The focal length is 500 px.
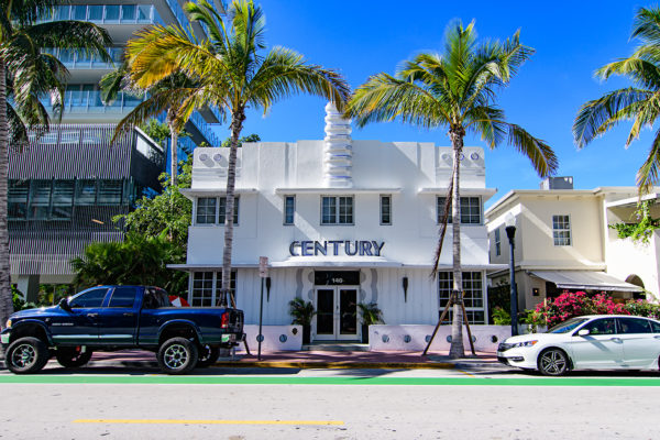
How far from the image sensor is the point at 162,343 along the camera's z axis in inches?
447

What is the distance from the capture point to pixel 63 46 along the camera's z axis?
15.3 m

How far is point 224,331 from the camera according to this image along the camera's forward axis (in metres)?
11.2

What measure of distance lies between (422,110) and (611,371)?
27.4ft

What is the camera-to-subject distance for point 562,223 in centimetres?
2075

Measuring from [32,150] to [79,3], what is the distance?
662 inches

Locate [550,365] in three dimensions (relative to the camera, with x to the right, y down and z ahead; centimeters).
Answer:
(502, 332, 1130)

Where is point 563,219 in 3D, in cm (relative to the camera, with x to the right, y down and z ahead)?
(978, -2, 2078)

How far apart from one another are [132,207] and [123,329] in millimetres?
14753

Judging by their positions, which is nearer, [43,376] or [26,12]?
[43,376]

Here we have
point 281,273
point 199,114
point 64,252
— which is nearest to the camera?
point 281,273

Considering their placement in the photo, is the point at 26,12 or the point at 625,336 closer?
the point at 625,336

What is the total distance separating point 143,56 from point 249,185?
6.62 meters

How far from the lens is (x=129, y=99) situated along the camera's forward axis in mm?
34031

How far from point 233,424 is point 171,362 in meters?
5.22

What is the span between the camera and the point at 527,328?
16.9 metres

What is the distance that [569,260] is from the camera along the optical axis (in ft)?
67.1

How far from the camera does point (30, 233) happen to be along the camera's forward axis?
24.5 meters

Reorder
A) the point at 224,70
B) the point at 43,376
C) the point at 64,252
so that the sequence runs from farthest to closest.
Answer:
the point at 64,252 > the point at 224,70 > the point at 43,376

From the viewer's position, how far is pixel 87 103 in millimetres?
34781

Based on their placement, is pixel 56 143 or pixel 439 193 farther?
pixel 56 143

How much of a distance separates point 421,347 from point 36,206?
2014cm

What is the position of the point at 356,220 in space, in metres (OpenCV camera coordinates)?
(0.99, 0.02, 18.16)
